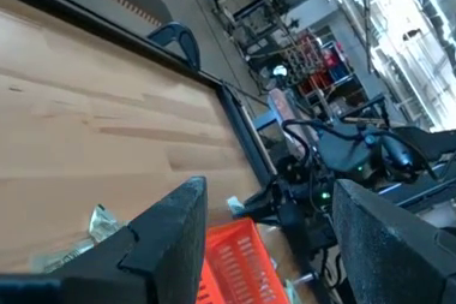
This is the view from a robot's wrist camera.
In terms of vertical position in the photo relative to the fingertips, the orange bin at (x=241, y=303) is further down.
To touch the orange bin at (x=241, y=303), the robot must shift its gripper 9 millimetres to the left, 277 millimetres down and 251 millimetres forward.
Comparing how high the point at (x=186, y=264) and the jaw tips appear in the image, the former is lower.
